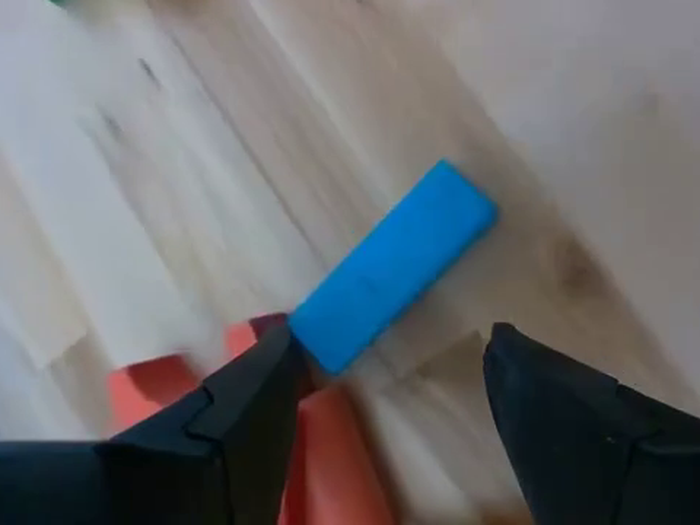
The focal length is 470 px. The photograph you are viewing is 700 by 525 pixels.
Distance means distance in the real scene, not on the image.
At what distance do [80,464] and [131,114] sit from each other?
0.188 metres

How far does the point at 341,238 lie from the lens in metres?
0.168

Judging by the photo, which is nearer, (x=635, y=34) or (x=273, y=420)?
(x=273, y=420)

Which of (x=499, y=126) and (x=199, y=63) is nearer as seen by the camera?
(x=499, y=126)

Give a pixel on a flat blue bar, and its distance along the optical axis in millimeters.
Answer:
(395,266), 148 millimeters

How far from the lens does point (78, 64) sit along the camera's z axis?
0.201m

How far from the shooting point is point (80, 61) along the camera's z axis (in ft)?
0.657

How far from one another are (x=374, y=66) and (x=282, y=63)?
0.035m

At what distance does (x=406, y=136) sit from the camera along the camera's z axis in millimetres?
163

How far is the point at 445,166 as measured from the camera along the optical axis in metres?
0.146

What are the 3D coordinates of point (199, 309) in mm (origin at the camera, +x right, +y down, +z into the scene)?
(-59, 19, 183)

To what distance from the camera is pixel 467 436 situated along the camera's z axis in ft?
0.509

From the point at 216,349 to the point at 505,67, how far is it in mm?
143

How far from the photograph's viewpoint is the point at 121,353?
0.632 ft

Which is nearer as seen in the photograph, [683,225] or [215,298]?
[683,225]

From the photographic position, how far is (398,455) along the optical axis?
161mm

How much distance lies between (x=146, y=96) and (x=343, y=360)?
134mm

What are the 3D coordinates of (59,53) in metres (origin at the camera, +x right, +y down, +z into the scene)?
(-0.127, -0.091, 0.204)
